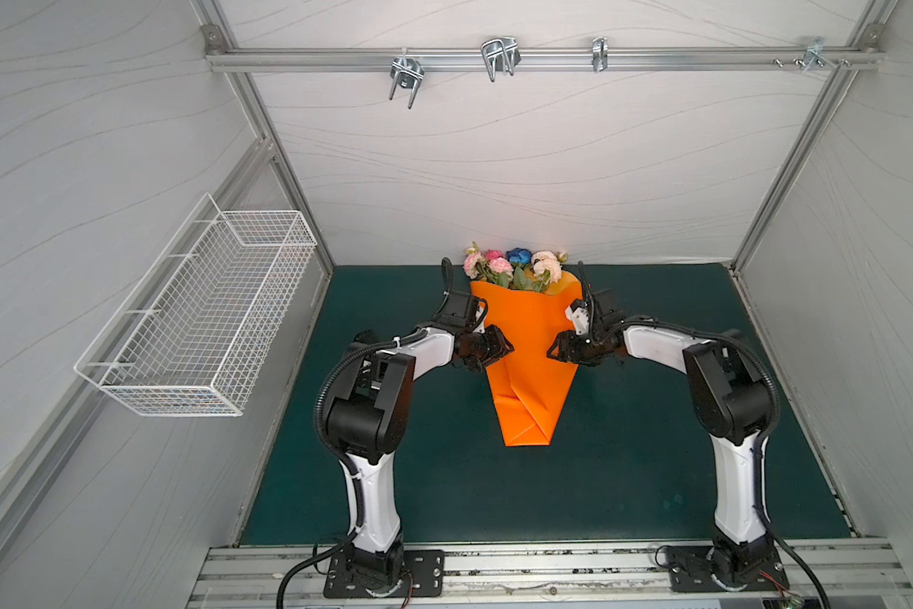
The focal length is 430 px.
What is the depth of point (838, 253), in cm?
89.9
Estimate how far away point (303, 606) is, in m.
0.72
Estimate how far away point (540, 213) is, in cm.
115.2
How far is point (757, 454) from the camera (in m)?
0.60
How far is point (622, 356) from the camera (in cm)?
78.1
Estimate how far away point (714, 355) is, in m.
0.62
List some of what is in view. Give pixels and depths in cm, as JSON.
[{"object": "white wire basket", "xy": [197, 335], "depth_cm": 69.6}, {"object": "small metal bracket", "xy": [599, 58], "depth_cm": 80.1}, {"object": "aluminium front rail", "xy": [227, 574], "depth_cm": 76.3}, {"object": "aluminium top crossbar", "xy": [220, 60], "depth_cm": 79.1}, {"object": "right metal bolt clamp", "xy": [813, 53], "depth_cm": 78.4}]
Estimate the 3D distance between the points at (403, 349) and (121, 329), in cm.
39.0
